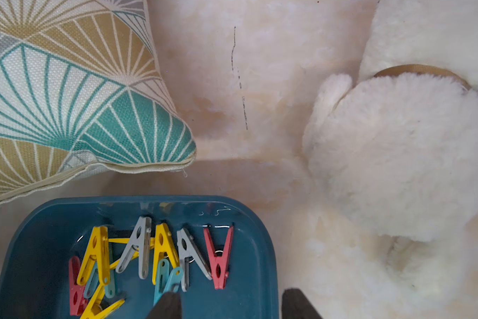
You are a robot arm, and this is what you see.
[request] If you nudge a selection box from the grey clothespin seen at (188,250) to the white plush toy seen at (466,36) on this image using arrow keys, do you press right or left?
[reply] Right.
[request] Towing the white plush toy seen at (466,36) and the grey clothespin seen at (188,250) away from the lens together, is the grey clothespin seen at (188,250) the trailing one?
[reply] No.
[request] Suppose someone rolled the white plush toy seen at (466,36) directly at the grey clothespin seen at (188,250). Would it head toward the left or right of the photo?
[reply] Left.
